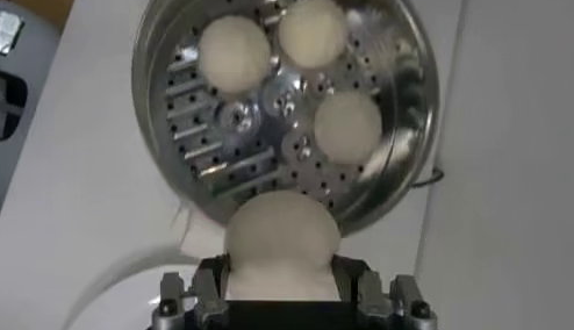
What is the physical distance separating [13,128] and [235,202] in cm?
84.0

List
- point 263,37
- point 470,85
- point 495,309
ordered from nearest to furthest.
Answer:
point 263,37
point 495,309
point 470,85

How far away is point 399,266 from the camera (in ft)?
1.95

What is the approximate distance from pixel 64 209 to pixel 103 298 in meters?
0.13

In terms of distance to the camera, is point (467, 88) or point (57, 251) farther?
point (467, 88)

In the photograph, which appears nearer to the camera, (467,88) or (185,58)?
(185,58)

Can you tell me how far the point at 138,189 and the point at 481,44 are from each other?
571 millimetres

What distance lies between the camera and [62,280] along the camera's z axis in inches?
18.53

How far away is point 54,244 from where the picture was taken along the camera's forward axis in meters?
0.47

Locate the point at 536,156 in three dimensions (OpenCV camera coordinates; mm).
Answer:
(297, -10, 471)

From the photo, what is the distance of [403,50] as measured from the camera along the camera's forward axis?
0.41 m

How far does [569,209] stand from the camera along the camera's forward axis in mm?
413

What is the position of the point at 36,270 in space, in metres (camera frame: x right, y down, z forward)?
(-0.323, 0.135, 0.464)

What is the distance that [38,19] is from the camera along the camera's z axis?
0.99 m

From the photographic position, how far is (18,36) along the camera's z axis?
965 mm

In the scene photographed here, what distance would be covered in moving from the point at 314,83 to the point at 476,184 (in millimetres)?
290

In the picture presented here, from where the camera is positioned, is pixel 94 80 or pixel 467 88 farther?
pixel 467 88

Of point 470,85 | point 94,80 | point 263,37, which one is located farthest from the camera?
point 470,85

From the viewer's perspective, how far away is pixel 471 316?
1.609 feet

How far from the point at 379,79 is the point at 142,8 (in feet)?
1.17

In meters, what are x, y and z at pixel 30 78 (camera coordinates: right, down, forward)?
(-0.670, -0.226, 0.953)

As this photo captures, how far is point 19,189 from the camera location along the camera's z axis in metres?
0.47

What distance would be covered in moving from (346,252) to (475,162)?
228 millimetres
